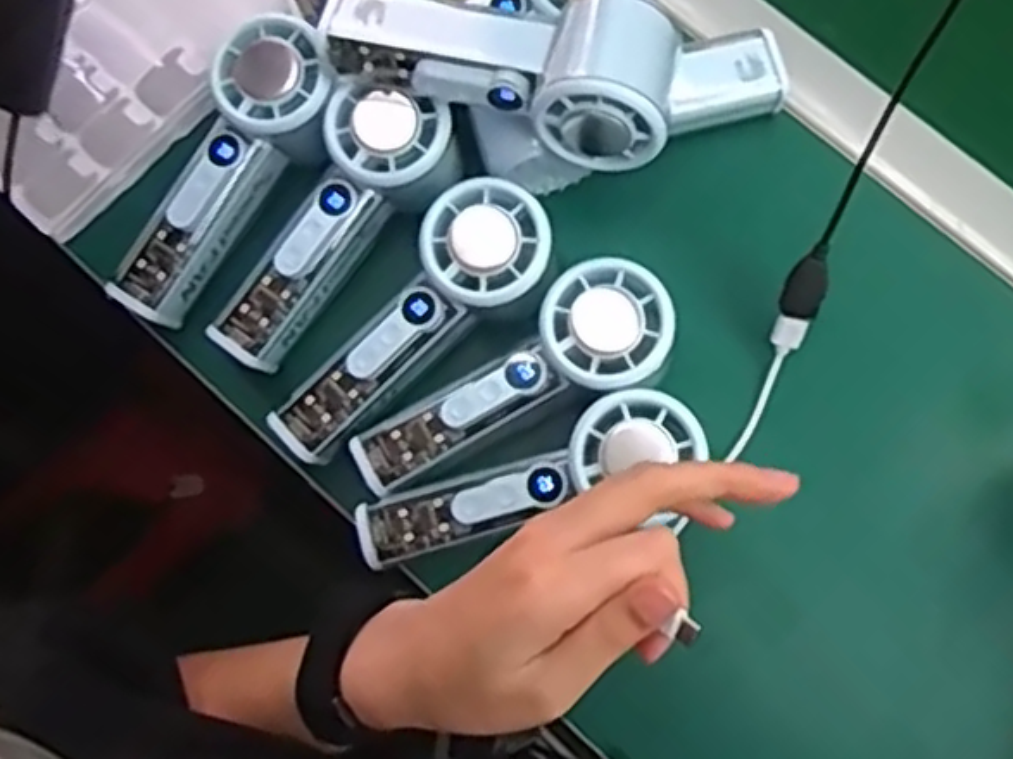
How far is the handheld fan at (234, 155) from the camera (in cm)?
47.7
